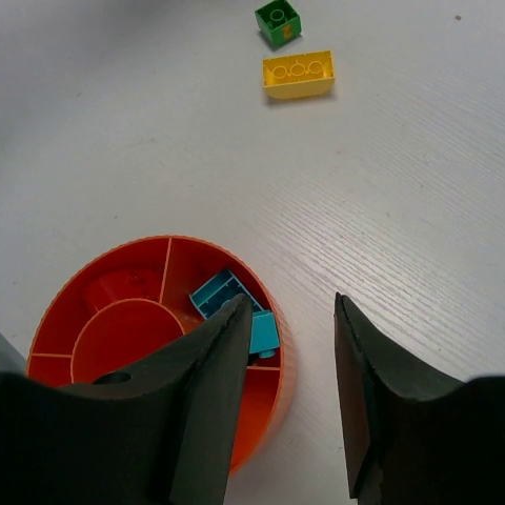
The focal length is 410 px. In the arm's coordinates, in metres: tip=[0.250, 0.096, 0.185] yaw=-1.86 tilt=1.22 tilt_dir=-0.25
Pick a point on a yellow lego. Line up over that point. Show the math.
Yellow lego: pixel (296, 76)
Where the gripper would land: (319, 354)
Gap right in the image ≈ -0.020 m
Gap up in the image ≈ 0.236 m
Image right, in the arm's axes = (cos(yaw), sin(yaw)) = (cos(-1.86), sin(-1.86)) = (-0.285, -0.958)
Image up, in the arm's axes = (-sin(yaw), cos(yaw)) = (0.958, -0.285)
Move = gap right × image right + gap up × image up = -0.020 × (-0.285, -0.958) + 0.236 × (0.958, -0.285) = (0.232, -0.048) m
New position = tip + move = (0.250, 0.096) + (0.232, -0.048) = (0.482, 0.048) m
Distance to move = √(0.232² + (-0.048)²) = 0.237 m
Lined up already (within 0.02 m)? 0.237 ≥ 0.02, so no
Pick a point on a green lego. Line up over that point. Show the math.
Green lego: pixel (278, 18)
Where the gripper would land: (319, 354)
Gap right in the image ≈ -0.040 m
Gap up in the image ≈ 0.312 m
Image right, in the arm's axes = (cos(yaw), sin(yaw)) = (cos(-1.86), sin(-1.86)) = (-0.285, -0.958)
Image up, in the arm's axes = (-sin(yaw), cos(yaw)) = (0.958, -0.285)
Move = gap right × image right + gap up × image up = -0.040 × (-0.285, -0.958) + 0.312 × (0.958, -0.285) = (0.310, -0.051) m
New position = tip + move = (0.250, 0.096) + (0.310, -0.051) = (0.560, 0.045) m
Distance to move = √(0.310² + (-0.051)²) = 0.314 m
Lined up already (within 0.02 m)? 0.314 ≥ 0.02, so no
